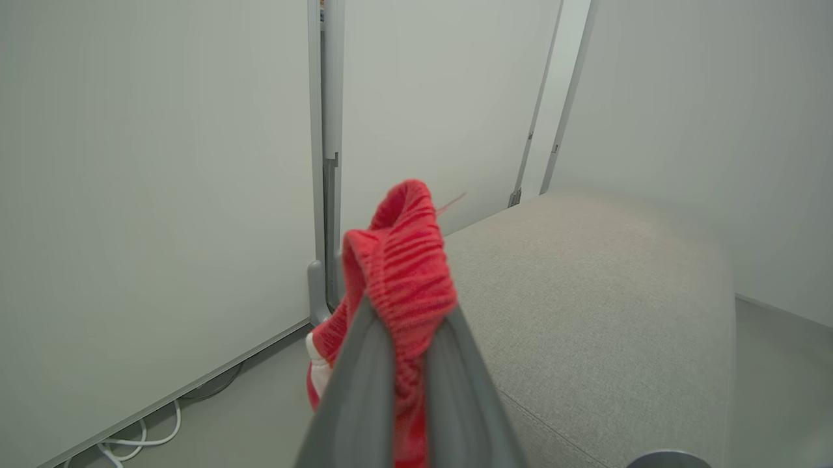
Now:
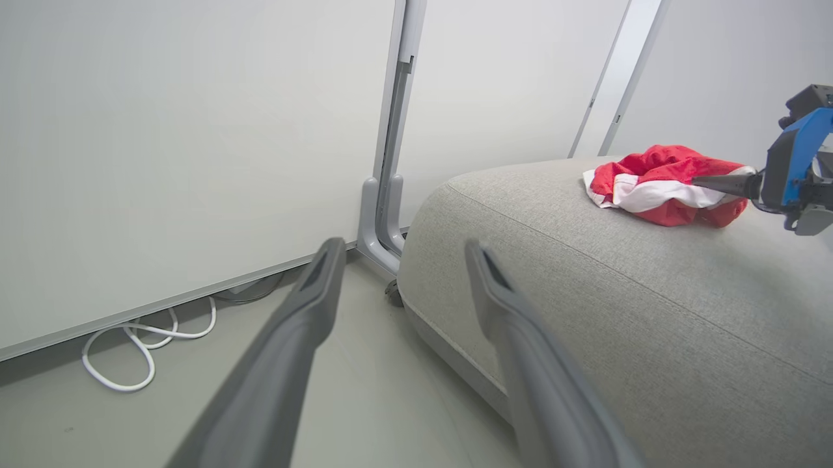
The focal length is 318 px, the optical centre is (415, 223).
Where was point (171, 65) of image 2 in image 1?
[100, 231]
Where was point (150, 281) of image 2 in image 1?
[112, 405]
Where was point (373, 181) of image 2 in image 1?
[317, 263]
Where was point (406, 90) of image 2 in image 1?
[336, 180]
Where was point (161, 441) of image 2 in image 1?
out of view
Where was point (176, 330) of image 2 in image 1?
[144, 439]
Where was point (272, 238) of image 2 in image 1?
[223, 338]
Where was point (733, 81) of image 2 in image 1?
[652, 113]
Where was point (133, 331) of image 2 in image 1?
[106, 446]
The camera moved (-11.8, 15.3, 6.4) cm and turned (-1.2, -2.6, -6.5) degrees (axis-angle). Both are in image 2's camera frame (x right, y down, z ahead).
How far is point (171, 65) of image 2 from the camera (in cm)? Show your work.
Same point in image 1: (100, 231)
Lens distortion: too large to triangulate
Depth by eye ≈ 39.0 cm
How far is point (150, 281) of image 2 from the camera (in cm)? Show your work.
Same point in image 1: (112, 405)
Lens distortion: too large to triangulate
Depth by eye ≈ 48.4 cm
